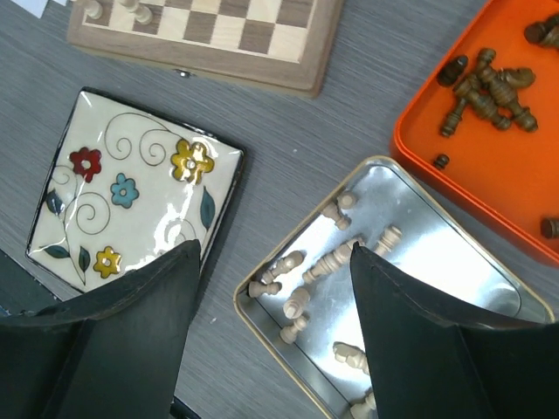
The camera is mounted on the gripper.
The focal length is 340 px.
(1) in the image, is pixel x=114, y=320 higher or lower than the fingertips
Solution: Lower
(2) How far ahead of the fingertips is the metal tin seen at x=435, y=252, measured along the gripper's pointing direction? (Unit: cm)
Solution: 8.4
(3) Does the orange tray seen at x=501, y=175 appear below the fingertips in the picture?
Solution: No
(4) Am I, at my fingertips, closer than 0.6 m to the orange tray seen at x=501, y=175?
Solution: Yes
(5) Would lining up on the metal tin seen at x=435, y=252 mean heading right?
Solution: Yes
